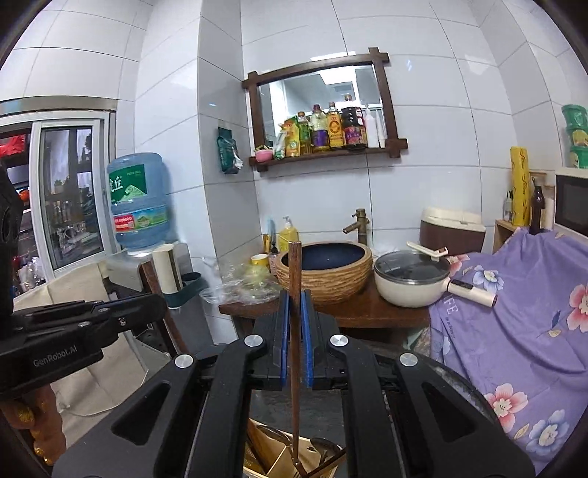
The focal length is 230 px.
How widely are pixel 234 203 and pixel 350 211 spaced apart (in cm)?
54.4

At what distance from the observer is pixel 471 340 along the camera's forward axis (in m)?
0.468

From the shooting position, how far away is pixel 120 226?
2.287 ft

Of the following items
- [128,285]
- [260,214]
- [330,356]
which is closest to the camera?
[330,356]

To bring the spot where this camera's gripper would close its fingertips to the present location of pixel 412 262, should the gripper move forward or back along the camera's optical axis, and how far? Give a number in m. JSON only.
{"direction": "forward", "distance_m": 0.584}

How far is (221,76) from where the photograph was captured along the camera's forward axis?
84.7 centimetres

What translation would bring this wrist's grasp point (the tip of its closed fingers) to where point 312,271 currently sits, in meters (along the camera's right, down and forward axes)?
(0.060, 0.075, 0.599)

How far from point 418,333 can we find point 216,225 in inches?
33.68

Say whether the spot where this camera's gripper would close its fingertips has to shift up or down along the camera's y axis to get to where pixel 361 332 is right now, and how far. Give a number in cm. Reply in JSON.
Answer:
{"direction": "down", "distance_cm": 28.6}

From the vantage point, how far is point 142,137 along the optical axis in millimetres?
881

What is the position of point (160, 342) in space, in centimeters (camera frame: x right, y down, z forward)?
(-59.6, 47.1, 80.7)

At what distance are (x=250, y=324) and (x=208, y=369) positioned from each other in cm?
85.7

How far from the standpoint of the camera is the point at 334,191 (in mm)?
1058

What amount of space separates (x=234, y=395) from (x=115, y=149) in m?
1.255

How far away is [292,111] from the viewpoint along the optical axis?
102.7cm

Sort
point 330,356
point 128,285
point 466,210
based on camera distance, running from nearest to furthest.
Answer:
1. point 330,356
2. point 128,285
3. point 466,210

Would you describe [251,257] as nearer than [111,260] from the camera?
No

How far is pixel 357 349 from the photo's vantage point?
74mm

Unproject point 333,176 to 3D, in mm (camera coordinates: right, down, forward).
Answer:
(187, -288, 1041)

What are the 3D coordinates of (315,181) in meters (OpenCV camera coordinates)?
(0.104, -0.270, 1.077)

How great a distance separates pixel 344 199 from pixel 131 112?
1249mm

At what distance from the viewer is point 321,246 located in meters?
1.038

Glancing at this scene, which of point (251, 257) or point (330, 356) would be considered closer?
point (330, 356)

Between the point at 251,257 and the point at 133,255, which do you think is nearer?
the point at 133,255

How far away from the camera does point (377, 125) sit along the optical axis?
0.853 metres

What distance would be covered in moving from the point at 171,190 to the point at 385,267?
91.3cm

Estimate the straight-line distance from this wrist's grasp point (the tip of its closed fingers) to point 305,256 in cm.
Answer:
88.7
